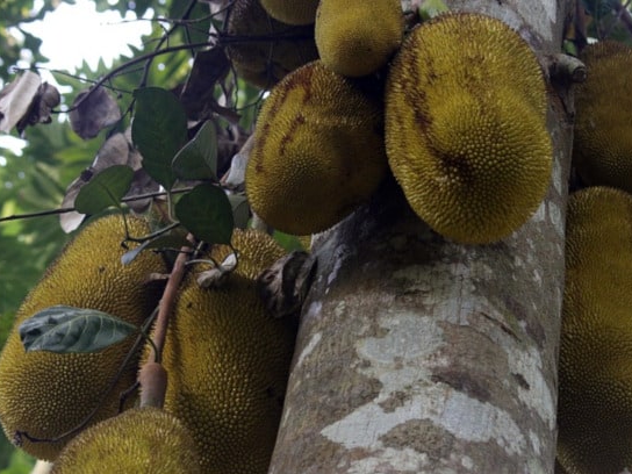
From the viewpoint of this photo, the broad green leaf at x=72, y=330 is 5.7 feet away.
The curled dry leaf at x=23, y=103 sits 7.0 feet from the camera.
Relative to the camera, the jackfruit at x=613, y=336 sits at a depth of 5.9 feet.
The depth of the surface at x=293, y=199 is 5.6 feet.
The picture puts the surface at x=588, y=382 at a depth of 5.9 feet.
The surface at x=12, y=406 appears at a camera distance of 6.1 feet.
